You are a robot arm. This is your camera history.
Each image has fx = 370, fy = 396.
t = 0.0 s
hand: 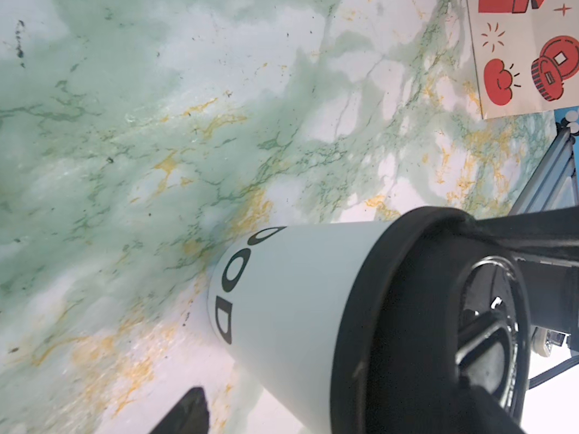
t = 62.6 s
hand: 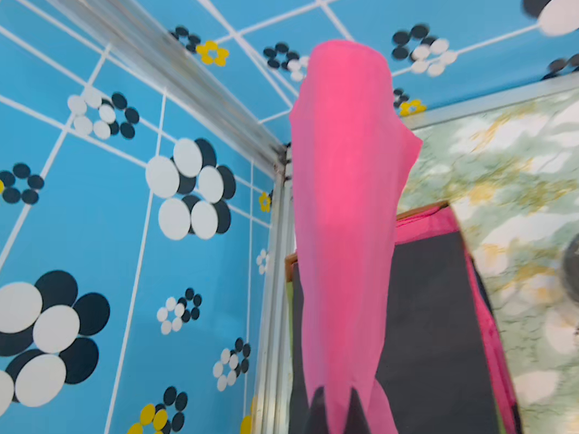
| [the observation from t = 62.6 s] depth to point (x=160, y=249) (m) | 0.436 |
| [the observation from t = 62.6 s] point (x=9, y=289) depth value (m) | 0.313 |
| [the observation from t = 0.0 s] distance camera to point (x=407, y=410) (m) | 0.087 |
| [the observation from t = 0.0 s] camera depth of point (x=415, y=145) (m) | 0.280 |
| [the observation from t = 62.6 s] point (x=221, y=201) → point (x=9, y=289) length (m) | 0.259 |
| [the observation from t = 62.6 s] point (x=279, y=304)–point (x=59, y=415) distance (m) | 0.289 |
